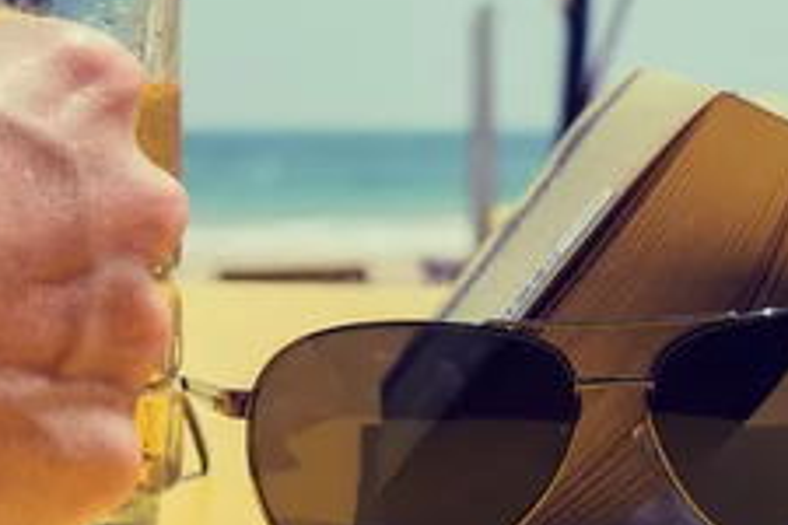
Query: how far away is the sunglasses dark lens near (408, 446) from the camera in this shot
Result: 25.4 inches.
